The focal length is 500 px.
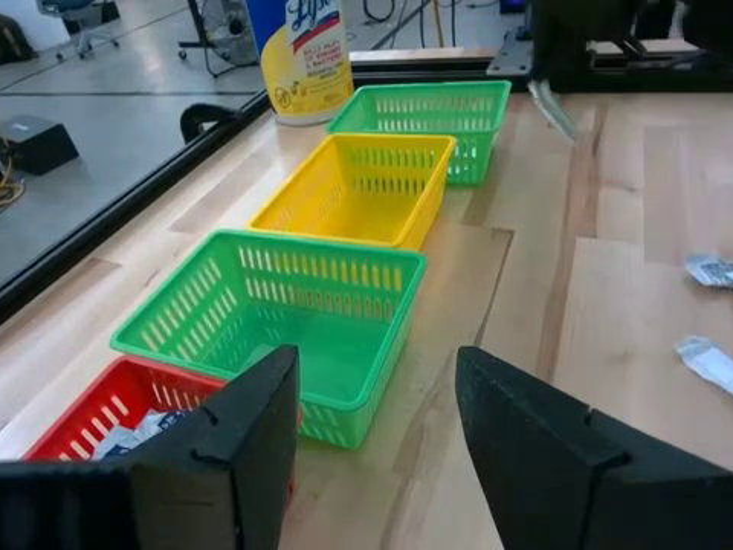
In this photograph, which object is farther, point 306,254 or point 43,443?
point 306,254

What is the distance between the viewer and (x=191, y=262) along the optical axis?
1.027 feet

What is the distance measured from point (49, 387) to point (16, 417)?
0.03 m

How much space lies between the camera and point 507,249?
37.2cm

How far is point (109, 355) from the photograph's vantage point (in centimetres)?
33.7

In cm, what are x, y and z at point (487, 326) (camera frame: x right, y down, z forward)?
(7.5, 3.2, 31.5)

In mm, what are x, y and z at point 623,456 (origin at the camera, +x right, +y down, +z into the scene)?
(32, 22, 63)

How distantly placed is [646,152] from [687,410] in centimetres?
28.0

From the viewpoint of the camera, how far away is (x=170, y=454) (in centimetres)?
5.9

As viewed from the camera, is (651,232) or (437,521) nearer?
(437,521)

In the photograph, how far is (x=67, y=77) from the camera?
4.30 m

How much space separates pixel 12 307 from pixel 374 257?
1.015ft

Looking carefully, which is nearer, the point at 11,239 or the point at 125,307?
the point at 125,307

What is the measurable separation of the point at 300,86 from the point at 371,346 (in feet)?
1.24

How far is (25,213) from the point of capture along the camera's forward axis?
2.41m

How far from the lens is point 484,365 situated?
9.5cm

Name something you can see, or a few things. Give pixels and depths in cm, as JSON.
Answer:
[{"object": "red plastic bin", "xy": [109, 422], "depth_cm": 24.2}]

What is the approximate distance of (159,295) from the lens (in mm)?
290
